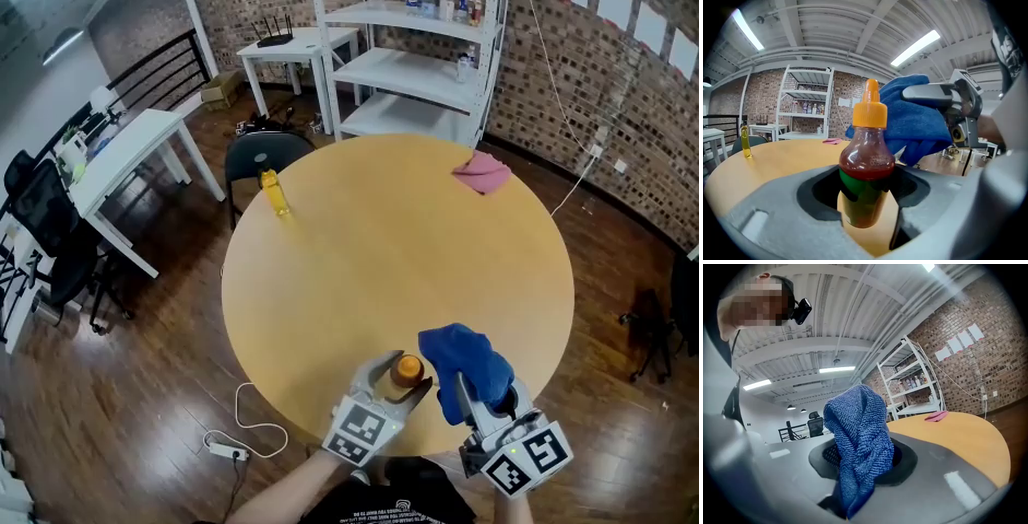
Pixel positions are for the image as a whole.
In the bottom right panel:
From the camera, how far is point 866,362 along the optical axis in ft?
9.468

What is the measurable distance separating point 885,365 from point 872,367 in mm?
1209

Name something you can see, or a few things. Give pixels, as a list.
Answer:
- bunched blue cloth (858, 436)

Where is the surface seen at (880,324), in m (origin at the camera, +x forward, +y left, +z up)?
(1.776, -0.456, 1.944)

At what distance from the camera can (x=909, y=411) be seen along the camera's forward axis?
1490 millimetres

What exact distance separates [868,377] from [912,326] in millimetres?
2543

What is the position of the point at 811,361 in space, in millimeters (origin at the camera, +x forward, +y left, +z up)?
(2274, 1900, 1077)

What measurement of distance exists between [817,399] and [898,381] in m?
4.908

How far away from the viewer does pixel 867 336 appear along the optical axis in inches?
82.88

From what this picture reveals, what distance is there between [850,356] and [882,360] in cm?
125.0

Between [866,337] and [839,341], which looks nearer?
[839,341]

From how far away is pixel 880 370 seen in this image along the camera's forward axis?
1.931m

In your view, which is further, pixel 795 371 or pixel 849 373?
pixel 849 373

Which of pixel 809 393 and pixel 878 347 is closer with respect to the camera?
pixel 878 347

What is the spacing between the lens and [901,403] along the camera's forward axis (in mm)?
2138

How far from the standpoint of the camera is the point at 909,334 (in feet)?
5.136

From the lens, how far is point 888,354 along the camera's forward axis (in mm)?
2349

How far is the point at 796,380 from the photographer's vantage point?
2581 millimetres
